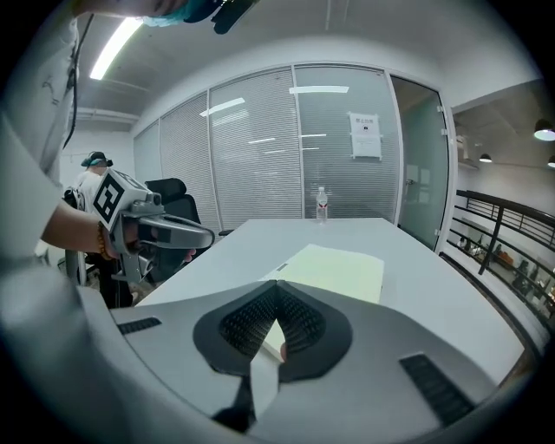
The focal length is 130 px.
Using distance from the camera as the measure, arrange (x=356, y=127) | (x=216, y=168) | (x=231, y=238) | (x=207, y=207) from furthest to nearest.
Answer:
1. (x=207, y=207)
2. (x=216, y=168)
3. (x=356, y=127)
4. (x=231, y=238)

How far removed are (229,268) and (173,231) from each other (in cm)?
32.8

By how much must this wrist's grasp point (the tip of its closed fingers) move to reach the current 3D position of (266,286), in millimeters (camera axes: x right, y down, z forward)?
(-3, 3, -7)

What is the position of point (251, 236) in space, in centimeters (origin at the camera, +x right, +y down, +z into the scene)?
(-15.0, 9.6, 69.3)

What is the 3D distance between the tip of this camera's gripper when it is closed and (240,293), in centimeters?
3.0

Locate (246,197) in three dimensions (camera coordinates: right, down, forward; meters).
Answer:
(-0.374, -0.247, 1.485)

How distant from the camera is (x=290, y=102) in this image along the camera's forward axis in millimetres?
1096

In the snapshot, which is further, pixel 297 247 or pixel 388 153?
pixel 388 153

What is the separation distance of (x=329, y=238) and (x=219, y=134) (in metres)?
1.614

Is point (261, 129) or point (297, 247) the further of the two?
point (261, 129)

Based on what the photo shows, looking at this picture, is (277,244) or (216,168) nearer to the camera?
(277,244)

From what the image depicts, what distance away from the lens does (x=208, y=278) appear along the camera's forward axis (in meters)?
0.379

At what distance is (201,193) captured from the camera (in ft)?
5.220

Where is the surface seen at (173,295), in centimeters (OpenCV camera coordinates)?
(-32.2, 23.3, 30.0)

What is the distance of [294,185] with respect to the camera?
1.345 metres

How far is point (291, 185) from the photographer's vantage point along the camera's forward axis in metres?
1.350

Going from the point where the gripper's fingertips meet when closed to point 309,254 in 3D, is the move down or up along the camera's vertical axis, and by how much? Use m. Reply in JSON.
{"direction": "down", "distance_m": 0.057}

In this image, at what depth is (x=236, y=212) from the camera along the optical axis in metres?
1.570

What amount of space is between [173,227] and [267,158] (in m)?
1.337

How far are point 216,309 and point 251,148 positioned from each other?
1.518 meters

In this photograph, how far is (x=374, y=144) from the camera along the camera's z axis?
1.053 metres

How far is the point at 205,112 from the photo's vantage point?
4.132 feet

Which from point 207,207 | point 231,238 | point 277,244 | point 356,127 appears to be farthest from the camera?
point 207,207

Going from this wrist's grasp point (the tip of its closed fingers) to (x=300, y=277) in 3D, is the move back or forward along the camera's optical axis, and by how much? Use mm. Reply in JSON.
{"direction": "forward", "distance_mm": 190}

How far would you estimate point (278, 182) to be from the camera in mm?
1368

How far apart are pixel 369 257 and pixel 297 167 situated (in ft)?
3.790

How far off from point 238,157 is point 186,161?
83.5 centimetres
